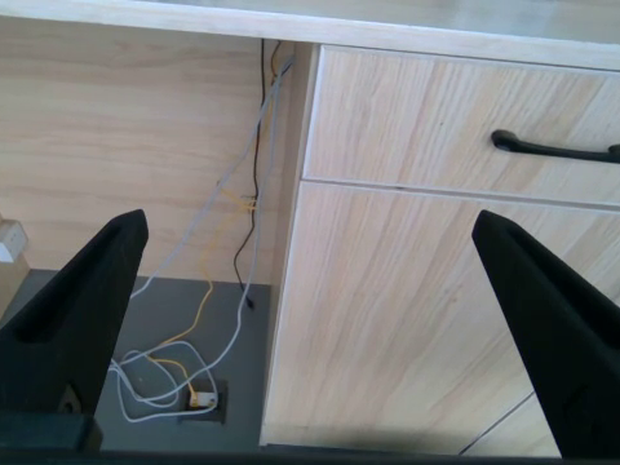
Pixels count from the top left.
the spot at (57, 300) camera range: 8.7 cm
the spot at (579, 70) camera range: 33.8 cm
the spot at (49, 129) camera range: 83.0 cm
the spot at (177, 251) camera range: 107.3 cm
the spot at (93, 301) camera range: 9.2 cm
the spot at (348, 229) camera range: 45.1 cm
